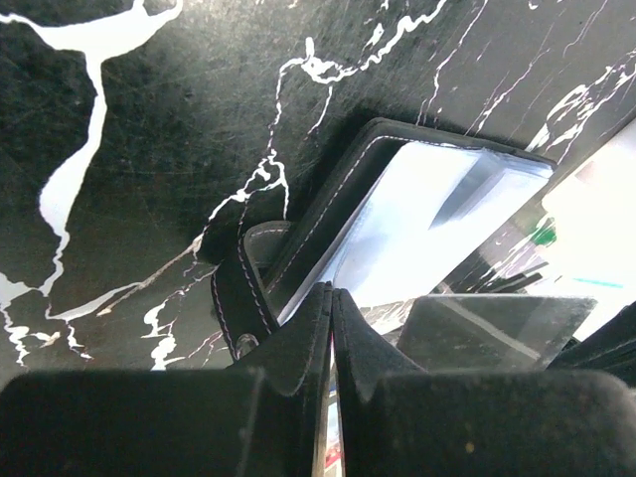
| range to the surface at 385,63 | 105 millimeters. |
| range to the surface at 214,63 | 81 millimeters. |
| range to the surface at 166,274 | 123 millimeters. |
| range to the surface at 17,291 | 98 millimeters. |
| range to the surface at 300,255 | 132 millimeters. |
| range to the surface at 574,204 | 270 millimeters. |
| viewer distance to the surface at 271,40 | 83 millimeters. |
| d(the surface at 271,40, the surface at 17,291) | 78 millimeters. |
